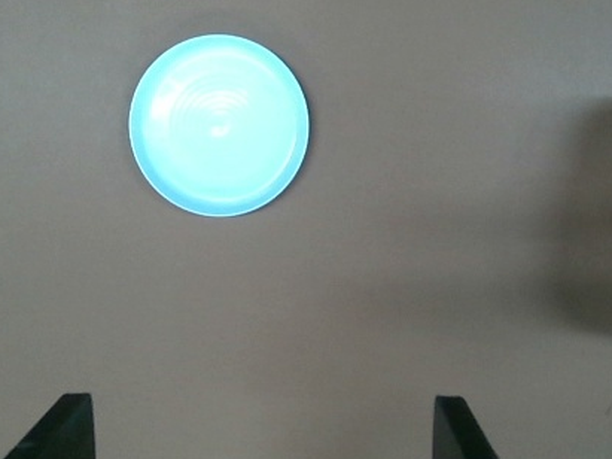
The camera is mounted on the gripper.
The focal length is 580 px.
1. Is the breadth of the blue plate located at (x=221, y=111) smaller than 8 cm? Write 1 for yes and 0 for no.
0
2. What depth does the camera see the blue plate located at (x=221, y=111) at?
60.2 cm.
